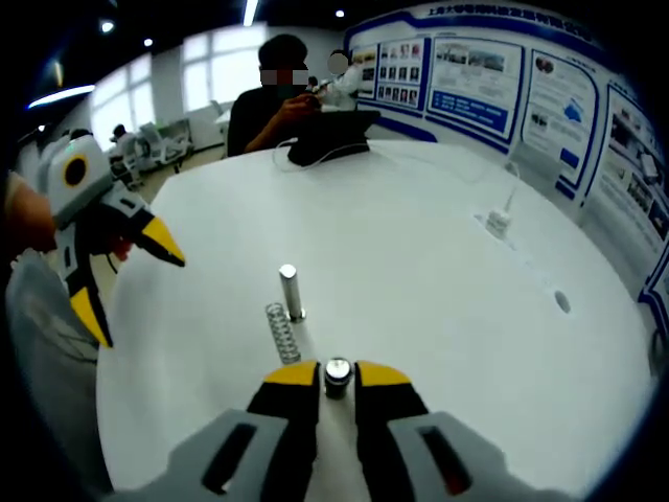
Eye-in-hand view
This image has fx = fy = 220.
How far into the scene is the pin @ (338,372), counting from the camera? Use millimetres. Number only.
115
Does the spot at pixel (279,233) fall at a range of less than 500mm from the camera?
yep
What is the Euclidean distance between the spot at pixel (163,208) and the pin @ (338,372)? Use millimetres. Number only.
438
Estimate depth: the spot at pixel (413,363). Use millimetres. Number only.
157
